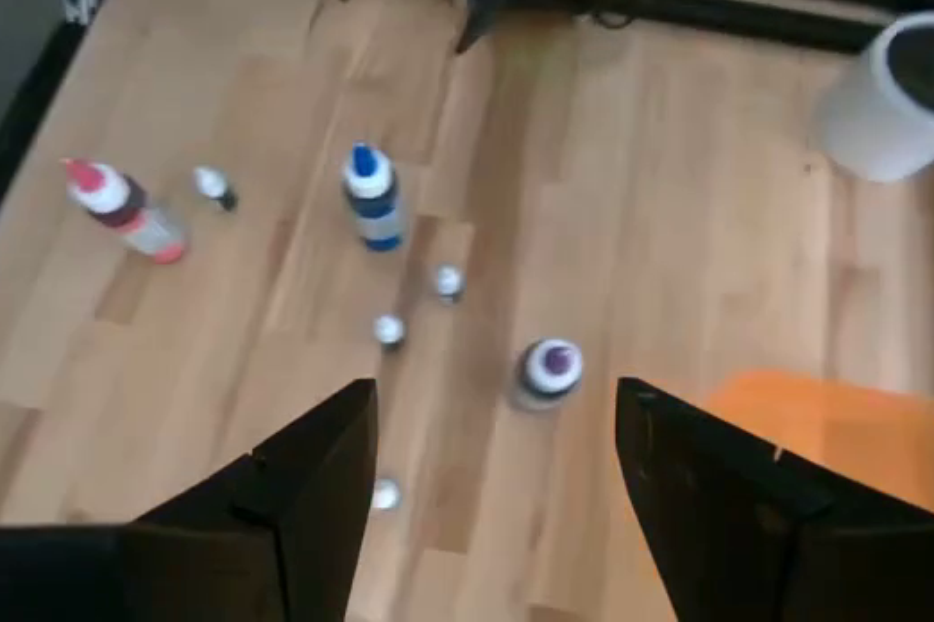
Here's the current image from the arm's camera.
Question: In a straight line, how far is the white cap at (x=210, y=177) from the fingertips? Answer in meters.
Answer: 0.360 m

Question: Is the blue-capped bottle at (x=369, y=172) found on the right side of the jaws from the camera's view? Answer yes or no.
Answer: no

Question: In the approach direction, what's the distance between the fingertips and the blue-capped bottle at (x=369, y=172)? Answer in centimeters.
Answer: 25.3 cm

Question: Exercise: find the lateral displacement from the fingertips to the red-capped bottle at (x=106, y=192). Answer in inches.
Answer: left: 8.4 in

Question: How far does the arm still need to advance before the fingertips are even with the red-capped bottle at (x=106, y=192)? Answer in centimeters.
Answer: 24.6 cm

